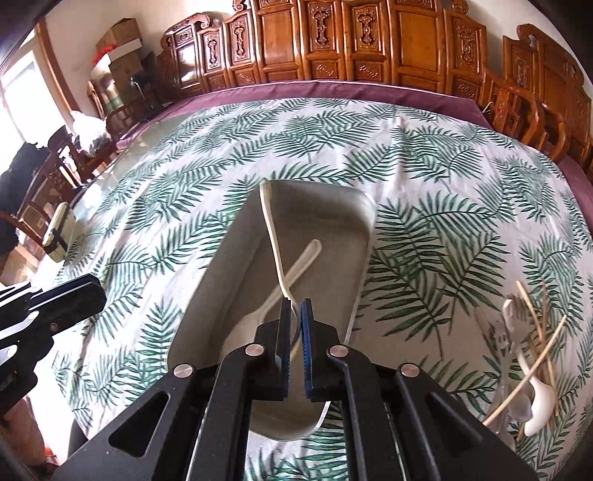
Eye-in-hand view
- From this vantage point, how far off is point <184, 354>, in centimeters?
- It's roughly 15.3 centimeters from the lens.
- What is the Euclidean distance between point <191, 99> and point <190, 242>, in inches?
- Approximately 55.3 inches.
